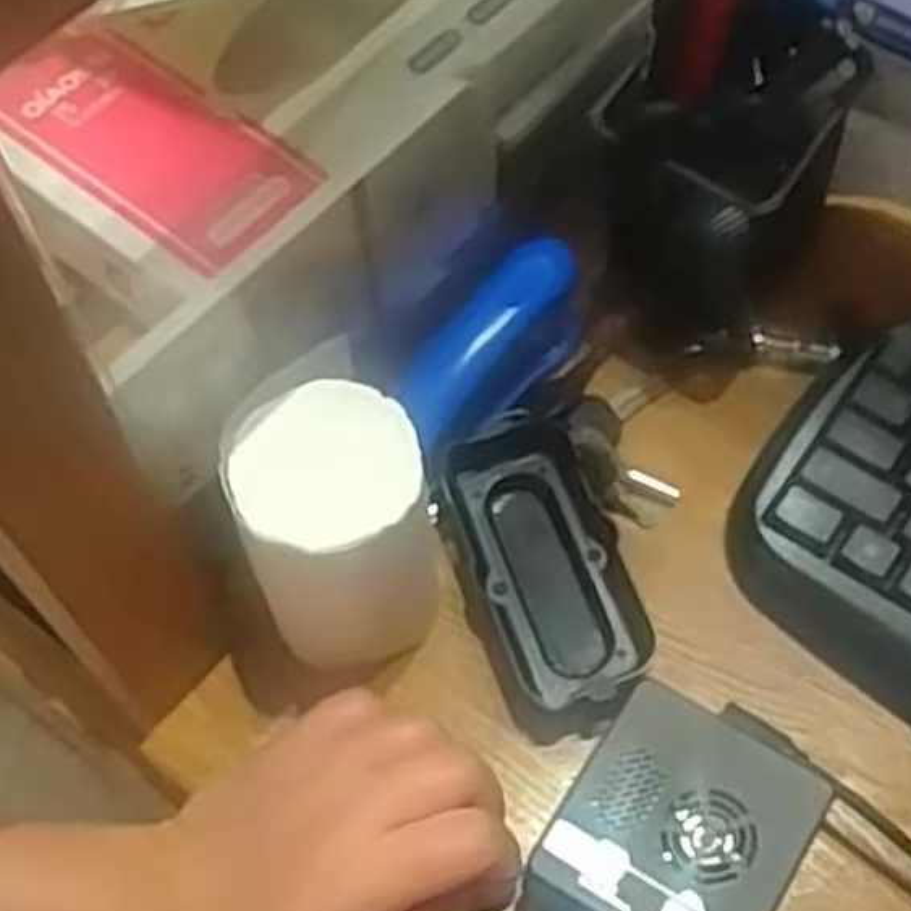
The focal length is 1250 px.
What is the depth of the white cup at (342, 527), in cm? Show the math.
Endpoints: (294, 386), (387, 665)
Physical span ≈ 9.9 cm
Span in the image = √((387 - 294)² + (665 - 386)²) = 294 px
Distance = focal length · physical span / span in the image = 1250 · 9.9 / 294 = 42.1 cm
